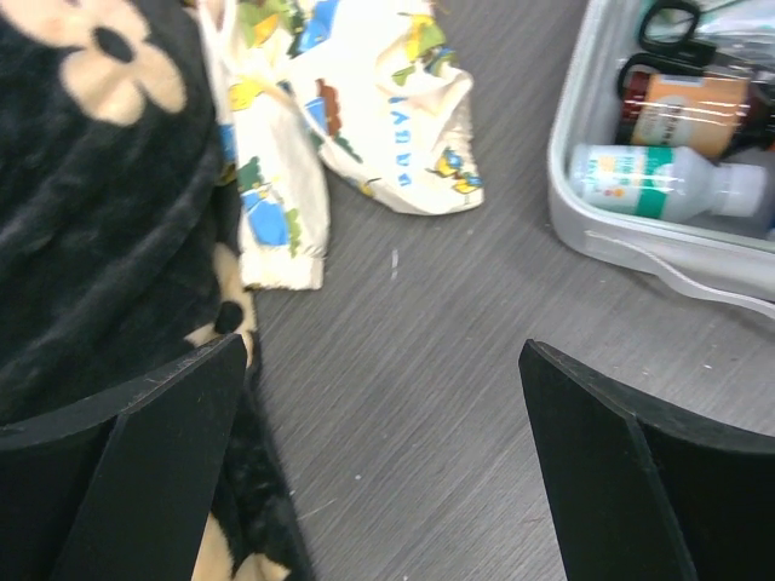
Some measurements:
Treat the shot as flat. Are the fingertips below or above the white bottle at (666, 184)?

below

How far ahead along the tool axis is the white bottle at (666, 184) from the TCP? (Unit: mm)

132 mm

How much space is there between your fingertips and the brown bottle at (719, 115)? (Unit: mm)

246 mm

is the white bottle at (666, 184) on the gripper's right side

yep

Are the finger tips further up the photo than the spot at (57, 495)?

yep

